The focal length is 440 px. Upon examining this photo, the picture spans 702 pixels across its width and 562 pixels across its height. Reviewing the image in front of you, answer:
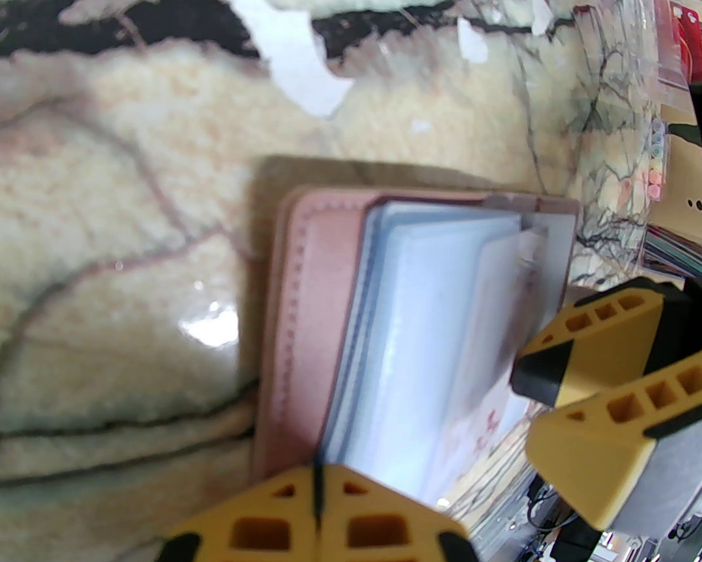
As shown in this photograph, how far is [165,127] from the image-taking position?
5.3 cm

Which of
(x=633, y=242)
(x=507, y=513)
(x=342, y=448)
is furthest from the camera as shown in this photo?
(x=633, y=242)

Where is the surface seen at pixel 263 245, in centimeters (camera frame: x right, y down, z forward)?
(-1.4, -0.6, 7.1)

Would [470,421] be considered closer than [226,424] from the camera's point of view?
No

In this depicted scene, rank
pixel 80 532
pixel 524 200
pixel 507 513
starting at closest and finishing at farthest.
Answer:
pixel 80 532 → pixel 524 200 → pixel 507 513

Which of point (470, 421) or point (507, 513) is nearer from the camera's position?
point (470, 421)

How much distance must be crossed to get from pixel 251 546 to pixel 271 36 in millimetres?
91

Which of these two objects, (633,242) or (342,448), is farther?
(633,242)

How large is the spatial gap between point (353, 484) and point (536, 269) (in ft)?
0.314

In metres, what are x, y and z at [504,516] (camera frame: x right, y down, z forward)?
(0.132, 0.196, 0.304)

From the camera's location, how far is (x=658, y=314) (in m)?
0.124

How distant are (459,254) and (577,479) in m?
0.073

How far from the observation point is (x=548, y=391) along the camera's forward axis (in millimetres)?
140

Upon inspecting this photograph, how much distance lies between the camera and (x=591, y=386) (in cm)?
13.7

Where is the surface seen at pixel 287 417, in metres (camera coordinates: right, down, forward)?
(-0.012, 0.026, 0.078)

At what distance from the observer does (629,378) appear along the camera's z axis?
0.134 meters

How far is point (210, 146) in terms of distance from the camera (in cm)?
5.9

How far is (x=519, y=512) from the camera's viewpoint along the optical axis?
0.350 m

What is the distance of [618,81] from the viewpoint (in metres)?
0.216

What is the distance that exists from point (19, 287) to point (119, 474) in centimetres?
3.8

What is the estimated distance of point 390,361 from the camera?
0.086 metres

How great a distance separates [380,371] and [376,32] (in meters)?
0.066

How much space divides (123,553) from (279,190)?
0.079m
